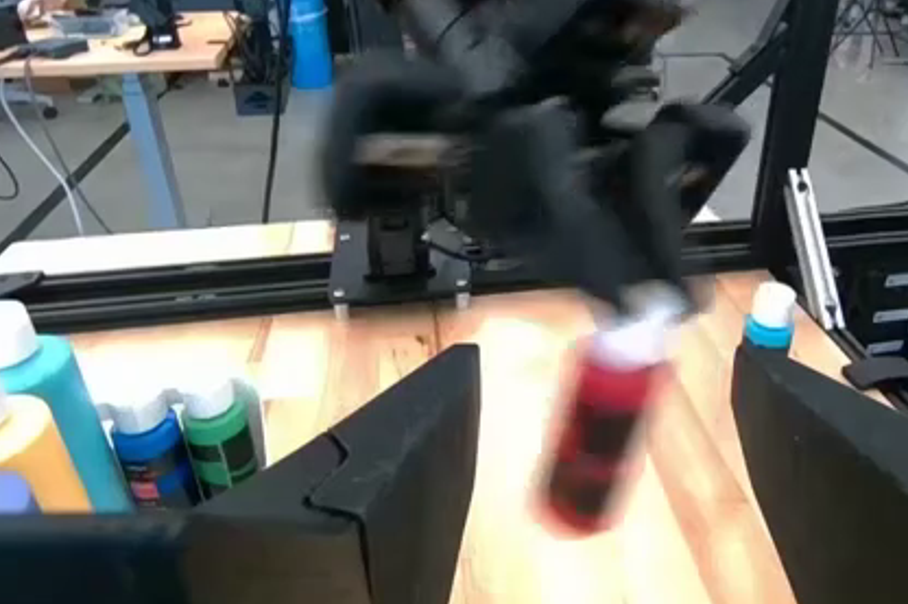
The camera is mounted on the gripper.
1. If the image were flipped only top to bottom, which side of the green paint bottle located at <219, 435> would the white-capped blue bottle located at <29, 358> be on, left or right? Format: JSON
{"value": "left"}
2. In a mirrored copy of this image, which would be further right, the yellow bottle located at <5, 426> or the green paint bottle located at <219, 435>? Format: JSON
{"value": "the yellow bottle"}
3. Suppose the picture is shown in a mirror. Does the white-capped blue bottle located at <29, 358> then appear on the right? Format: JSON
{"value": "yes"}
